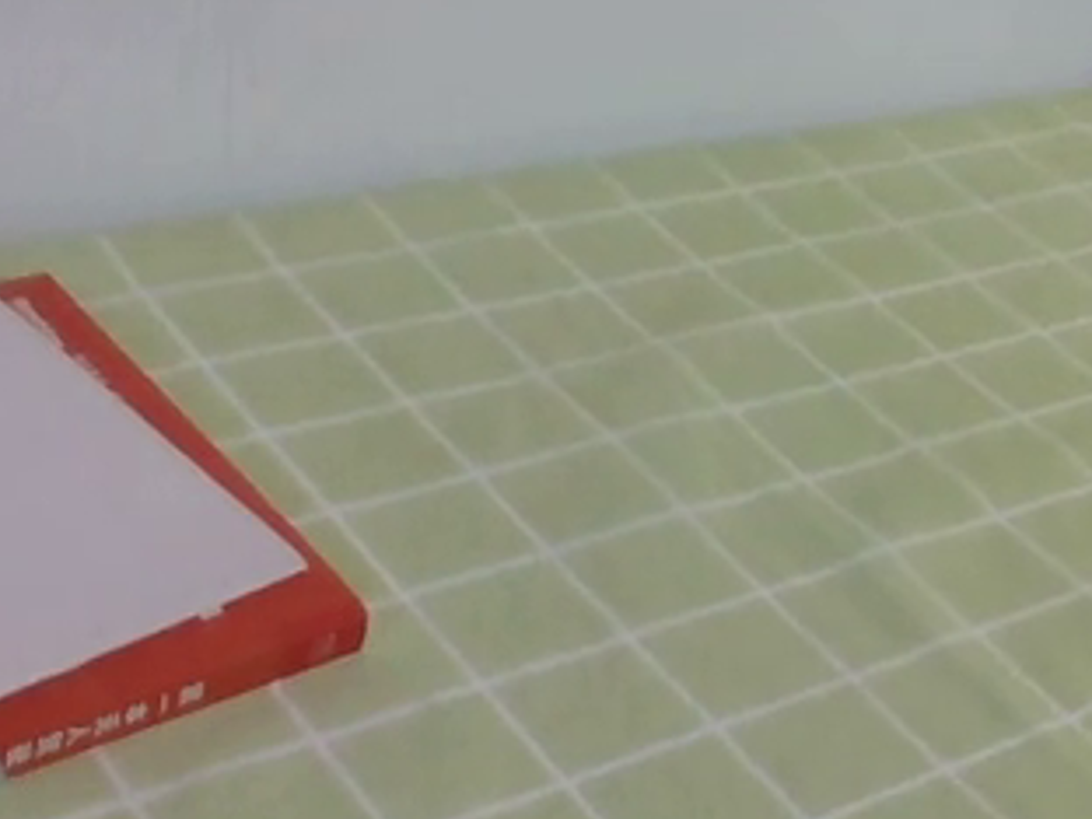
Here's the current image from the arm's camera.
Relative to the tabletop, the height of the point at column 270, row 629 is 1.5 centimeters.
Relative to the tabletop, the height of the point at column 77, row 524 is 1.8 centimeters.
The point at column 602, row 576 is 0.0 centimeters above the tabletop.
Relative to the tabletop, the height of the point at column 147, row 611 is 1.8 centimeters.
